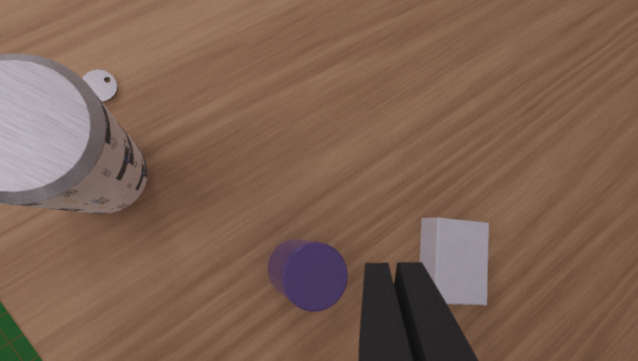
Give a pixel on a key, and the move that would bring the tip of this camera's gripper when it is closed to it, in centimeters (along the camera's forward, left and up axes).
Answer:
(101,85), offset (13.7, 16.6, 9.3)

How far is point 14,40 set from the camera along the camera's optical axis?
25.7 centimetres

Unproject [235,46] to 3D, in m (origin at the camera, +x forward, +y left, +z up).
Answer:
(0.297, 0.062, 0.099)

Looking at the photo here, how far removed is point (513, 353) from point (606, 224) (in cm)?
15.5

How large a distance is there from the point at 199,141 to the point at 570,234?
13.07 inches

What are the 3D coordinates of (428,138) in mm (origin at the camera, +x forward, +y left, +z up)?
(335, -91, 35)

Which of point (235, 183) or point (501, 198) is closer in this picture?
point (235, 183)

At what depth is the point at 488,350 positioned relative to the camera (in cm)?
33.0

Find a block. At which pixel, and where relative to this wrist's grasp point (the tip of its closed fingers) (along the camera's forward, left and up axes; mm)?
(457, 258), offset (175, -81, -28)

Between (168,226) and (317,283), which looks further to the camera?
(168,226)

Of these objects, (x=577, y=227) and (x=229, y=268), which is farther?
(x=577, y=227)

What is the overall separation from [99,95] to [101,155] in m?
0.141

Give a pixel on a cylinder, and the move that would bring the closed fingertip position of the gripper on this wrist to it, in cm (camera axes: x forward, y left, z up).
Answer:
(308, 274), offset (11.0, 2.9, -2.5)

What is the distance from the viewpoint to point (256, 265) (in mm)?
285

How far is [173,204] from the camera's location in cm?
27.3

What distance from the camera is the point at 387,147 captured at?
0.323 m

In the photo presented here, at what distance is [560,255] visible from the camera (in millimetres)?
361

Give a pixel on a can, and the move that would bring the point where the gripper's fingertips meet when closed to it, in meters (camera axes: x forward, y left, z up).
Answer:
(62,142), offset (0.011, 0.111, 0.044)

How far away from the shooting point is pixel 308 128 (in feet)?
1.005

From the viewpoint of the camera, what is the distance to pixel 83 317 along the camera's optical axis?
0.825ft

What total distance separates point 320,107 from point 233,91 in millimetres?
66
